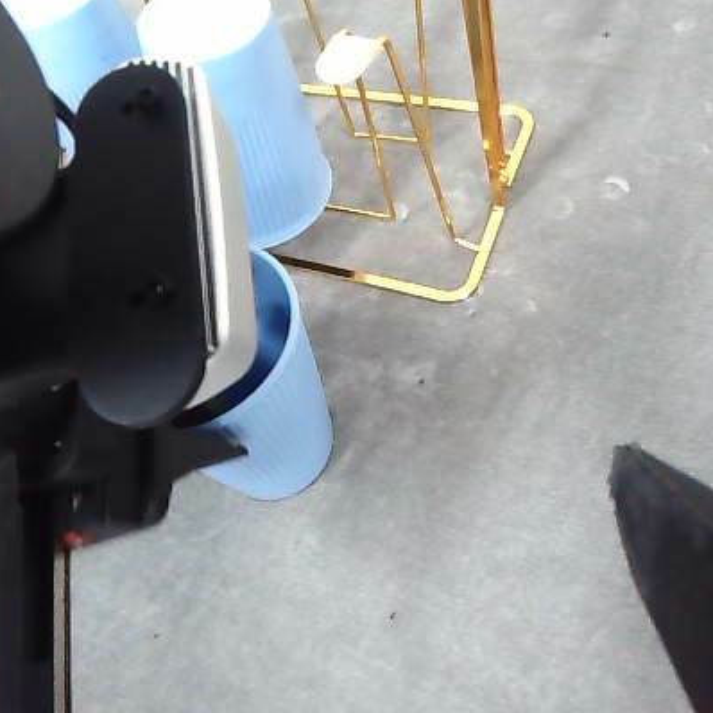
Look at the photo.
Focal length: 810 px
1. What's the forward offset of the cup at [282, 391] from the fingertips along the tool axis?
5.7 inches.
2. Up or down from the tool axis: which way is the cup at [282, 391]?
Down.
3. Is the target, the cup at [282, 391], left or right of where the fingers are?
Left.
